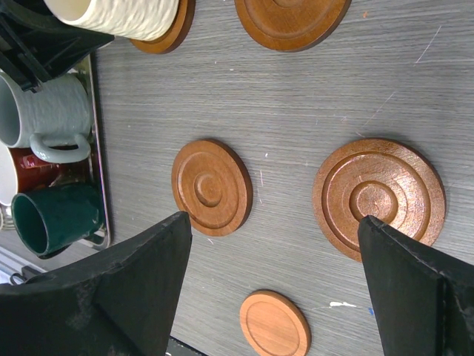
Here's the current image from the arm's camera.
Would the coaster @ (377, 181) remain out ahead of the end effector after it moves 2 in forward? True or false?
true

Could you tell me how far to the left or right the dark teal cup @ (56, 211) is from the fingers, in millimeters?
left 295 mm

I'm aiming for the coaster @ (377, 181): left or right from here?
right

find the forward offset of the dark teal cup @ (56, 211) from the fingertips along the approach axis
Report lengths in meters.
0.160 m

